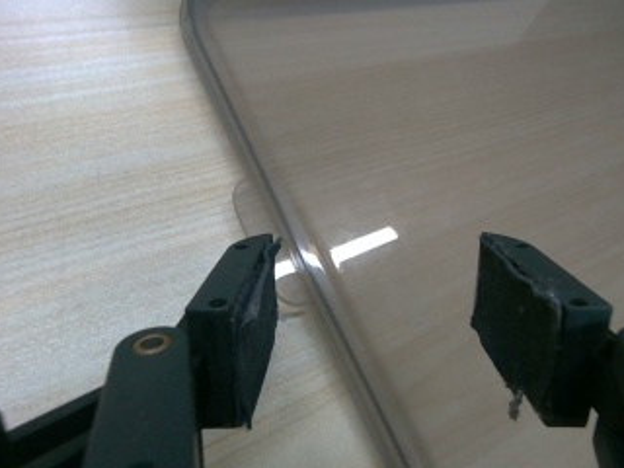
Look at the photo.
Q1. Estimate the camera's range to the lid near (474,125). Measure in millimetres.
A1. 179 millimetres

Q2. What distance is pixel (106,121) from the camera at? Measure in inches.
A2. 5.6 inches

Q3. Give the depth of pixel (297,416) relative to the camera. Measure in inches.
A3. 4.4 inches

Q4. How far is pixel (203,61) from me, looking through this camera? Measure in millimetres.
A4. 160 millimetres

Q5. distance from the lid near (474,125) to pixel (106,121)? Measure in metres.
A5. 0.142 metres

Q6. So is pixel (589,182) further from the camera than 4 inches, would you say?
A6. yep

